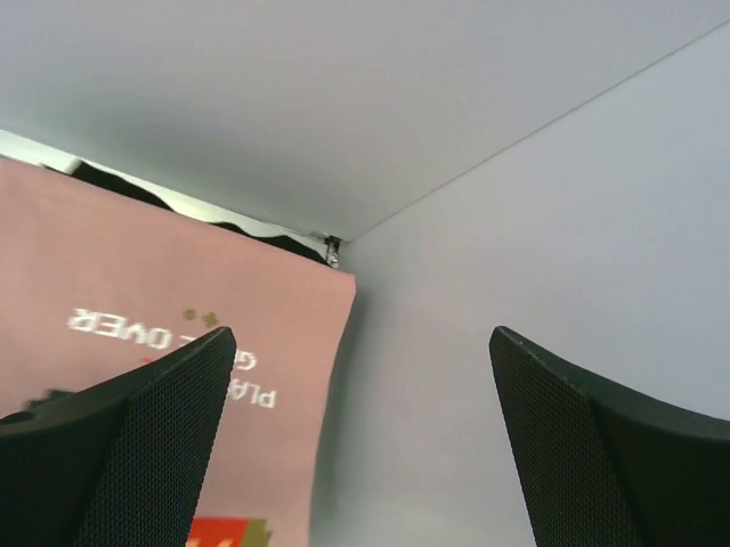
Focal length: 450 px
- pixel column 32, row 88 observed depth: 296 mm
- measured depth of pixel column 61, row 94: 299 mm
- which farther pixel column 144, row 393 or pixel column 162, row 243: pixel column 162, row 243
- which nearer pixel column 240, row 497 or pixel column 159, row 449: pixel column 159, row 449
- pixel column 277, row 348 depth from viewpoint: 337 mm
